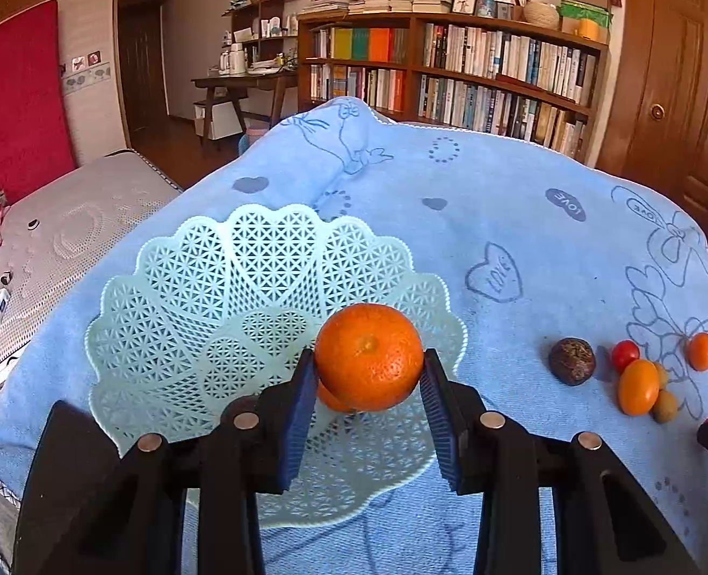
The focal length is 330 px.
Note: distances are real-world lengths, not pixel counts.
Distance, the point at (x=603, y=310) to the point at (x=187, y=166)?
About 287.8 cm.
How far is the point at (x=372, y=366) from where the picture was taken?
About 10.2 cm.
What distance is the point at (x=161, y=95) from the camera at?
About 398.4 cm.
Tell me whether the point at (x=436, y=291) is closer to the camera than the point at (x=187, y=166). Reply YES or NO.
YES.
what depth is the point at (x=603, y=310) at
About 25.3 cm.
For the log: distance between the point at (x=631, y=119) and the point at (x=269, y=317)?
About 148.1 cm.
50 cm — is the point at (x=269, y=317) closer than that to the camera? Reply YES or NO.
YES.
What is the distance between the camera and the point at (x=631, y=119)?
About 83.8 cm.
